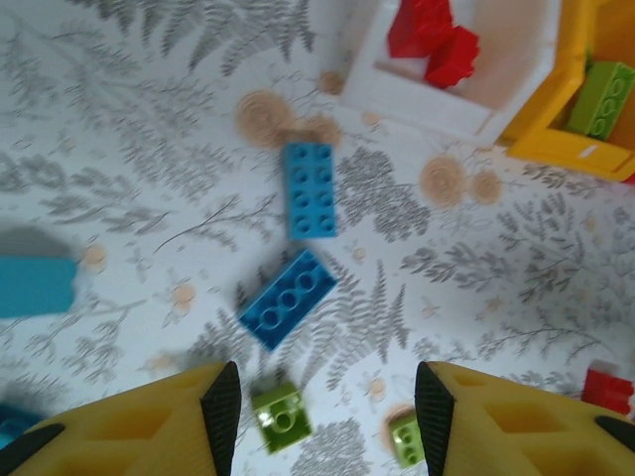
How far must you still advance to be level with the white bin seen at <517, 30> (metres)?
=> 0.231 metres
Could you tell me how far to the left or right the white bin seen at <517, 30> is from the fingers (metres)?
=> Right by 0.133 metres
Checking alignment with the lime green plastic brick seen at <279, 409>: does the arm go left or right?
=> Left
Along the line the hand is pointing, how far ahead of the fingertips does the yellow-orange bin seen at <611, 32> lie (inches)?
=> 12.6 inches
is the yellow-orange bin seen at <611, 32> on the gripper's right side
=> Yep
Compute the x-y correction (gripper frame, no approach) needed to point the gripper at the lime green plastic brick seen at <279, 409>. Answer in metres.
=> Left by 0.029 metres, then down by 0.134 metres
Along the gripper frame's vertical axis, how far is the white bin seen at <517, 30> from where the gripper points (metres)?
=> Up by 0.086 metres
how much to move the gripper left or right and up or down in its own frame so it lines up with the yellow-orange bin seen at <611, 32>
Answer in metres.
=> Right by 0.257 metres, then up by 0.088 metres
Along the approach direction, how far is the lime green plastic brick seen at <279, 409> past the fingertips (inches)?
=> 4.1 inches
